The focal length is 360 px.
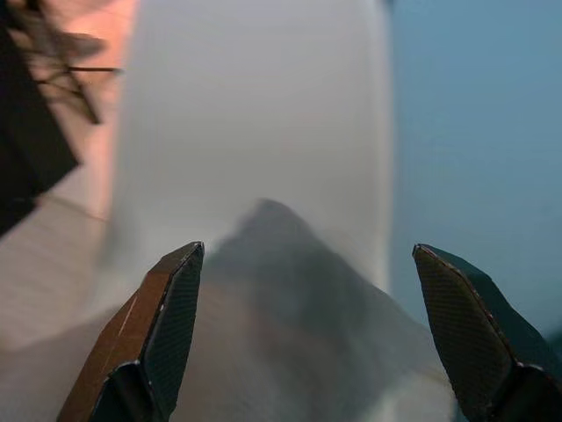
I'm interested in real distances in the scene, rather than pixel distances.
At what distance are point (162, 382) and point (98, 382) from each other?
0.02 m

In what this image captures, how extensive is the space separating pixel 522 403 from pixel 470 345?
14mm

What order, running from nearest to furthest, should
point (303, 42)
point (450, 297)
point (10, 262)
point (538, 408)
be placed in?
point (538, 408) < point (450, 297) < point (303, 42) < point (10, 262)

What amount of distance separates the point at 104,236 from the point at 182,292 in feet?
1.42

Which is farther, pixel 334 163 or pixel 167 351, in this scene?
pixel 334 163

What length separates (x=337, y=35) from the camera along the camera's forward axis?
0.34 metres

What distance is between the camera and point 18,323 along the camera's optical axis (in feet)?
2.69

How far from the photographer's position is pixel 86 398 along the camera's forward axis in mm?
63

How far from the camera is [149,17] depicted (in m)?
0.35

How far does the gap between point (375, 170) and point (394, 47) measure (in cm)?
12.3

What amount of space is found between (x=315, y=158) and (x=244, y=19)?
159 millimetres

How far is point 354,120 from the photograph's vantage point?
36.5cm

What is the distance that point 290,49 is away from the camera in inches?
14.06

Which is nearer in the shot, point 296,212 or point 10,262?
point 296,212

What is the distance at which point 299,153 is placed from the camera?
40.6 cm

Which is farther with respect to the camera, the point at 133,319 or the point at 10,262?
the point at 10,262

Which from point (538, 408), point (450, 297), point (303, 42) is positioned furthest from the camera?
point (303, 42)

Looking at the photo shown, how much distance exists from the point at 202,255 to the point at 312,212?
307 mm

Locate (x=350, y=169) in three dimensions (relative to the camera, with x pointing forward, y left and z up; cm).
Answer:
(38.7, -7.6, 4.1)

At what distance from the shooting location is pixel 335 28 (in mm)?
338

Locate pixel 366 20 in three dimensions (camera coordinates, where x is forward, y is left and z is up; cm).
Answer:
(32.6, -7.9, 17.1)

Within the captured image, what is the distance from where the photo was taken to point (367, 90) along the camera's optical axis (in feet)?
1.15

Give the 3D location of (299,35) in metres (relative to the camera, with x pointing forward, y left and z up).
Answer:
(0.349, -0.018, 0.169)
